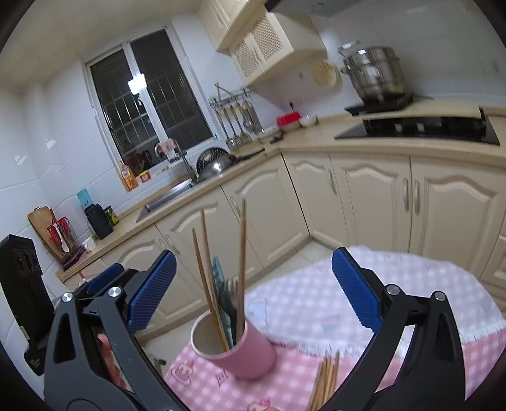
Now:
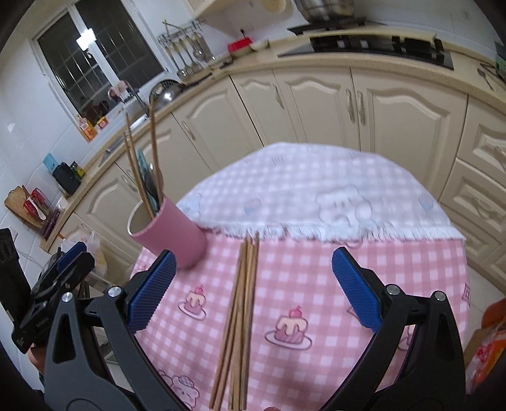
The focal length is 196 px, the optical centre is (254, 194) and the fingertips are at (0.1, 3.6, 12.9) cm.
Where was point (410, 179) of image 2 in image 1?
[474, 283]
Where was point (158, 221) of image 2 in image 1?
[239, 349]
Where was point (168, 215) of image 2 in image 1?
[247, 341]
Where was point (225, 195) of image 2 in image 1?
[298, 307]
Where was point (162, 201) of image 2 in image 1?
[243, 327]
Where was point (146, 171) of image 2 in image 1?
[223, 285]
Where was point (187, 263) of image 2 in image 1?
[252, 375]
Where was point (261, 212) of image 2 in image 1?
[341, 330]
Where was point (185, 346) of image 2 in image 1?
out of view
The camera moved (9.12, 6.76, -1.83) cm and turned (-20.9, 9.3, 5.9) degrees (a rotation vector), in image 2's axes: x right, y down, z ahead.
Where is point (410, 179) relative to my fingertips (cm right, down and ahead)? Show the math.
Match in image 1: (474, 283)
Lens distortion: too large to triangulate
Estimated depth: about 22.8 cm
Right of the camera: about 23.6 cm
Down from the camera: about -2.3 cm
Offset = (right, down, depth) - fingertips = (23.6, -2.3, 22.8) - (0.1, 3.6, 12.9) = (23.5, -5.9, 9.9) cm
Between the fingers? no
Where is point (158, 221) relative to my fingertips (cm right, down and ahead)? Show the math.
Match in image 1: (239, 349)
Lens distortion: too large to triangulate
Estimated depth: about 22.8 cm
Right of the camera: about -12.4 cm
Down from the camera: about 3.4 cm
Offset = (right, down, depth) - fingertips = (-12.4, 3.4, 22.8) - (0.1, 3.6, 12.9) = (-12.5, -0.2, 9.9) cm
Between the fingers? no
